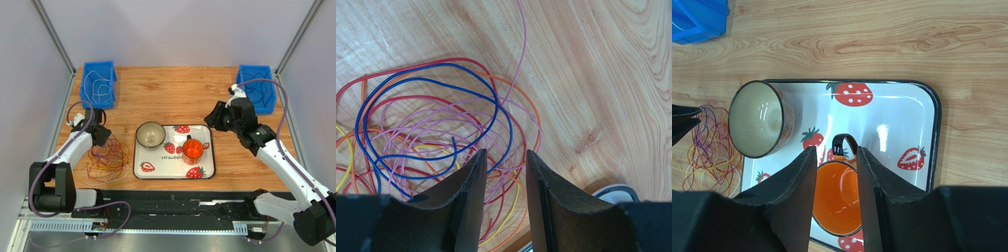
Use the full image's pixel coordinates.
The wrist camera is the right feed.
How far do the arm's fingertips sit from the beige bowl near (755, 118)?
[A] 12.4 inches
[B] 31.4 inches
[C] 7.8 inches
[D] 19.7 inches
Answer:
[A] 12.4 inches
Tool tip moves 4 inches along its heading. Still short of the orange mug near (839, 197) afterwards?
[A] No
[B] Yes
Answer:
[A] No
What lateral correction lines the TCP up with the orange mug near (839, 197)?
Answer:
0.2 inches to the right
